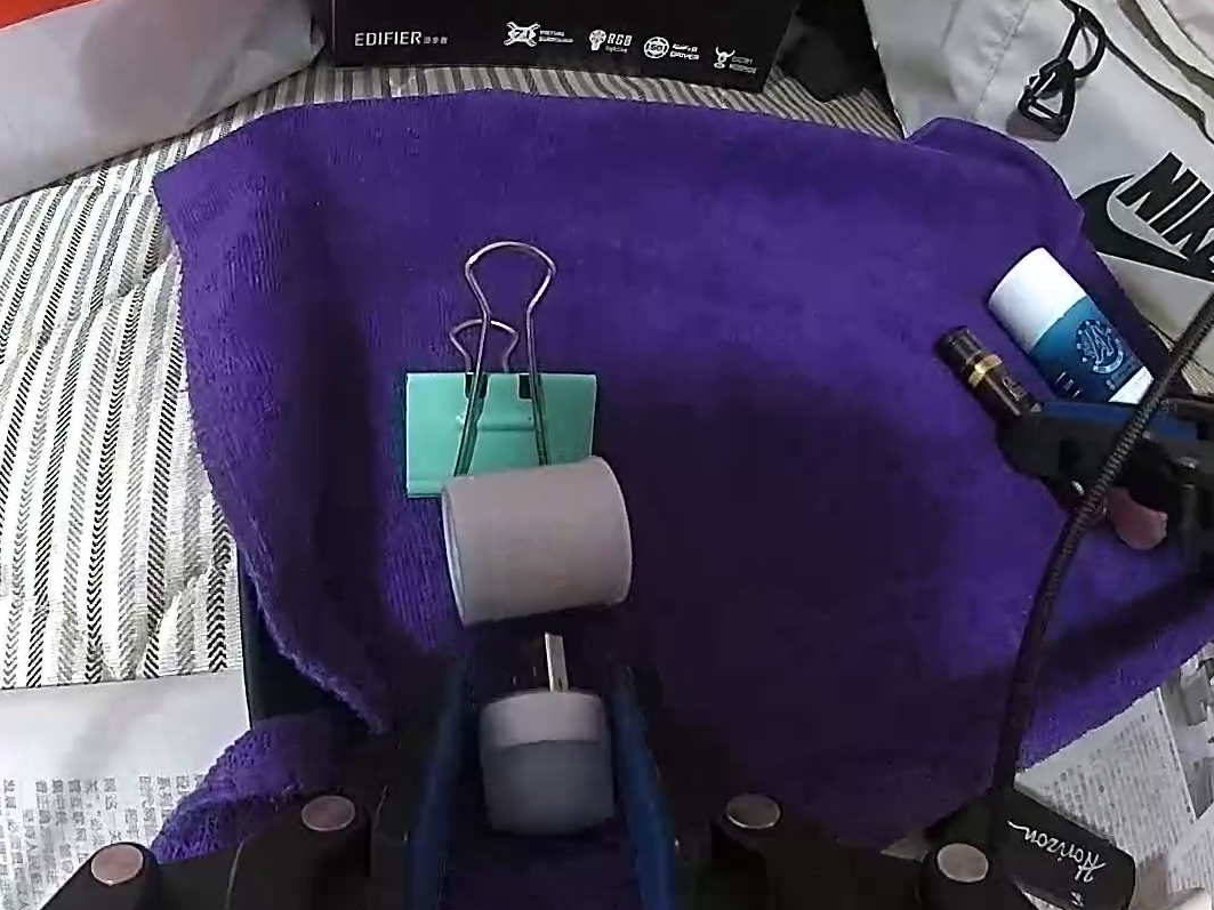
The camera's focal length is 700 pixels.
Compute the depth of the white tape roll near (537, 539) in camera coordinates. I need it in mm.
=> Approximately 123 mm
I'm about to grab the white tape roll near (537, 539). How wide is it? I need it in mm.
=> Approximately 33 mm
Distance, the grey Nike bag near (1026, 14) to the white tape roll near (537, 539)? I need it in mm.
=> Approximately 321 mm
For my depth test, please say which of the grey Nike bag near (1026, 14) and the purple towel near (842, 550) is the farther object.
=> The grey Nike bag
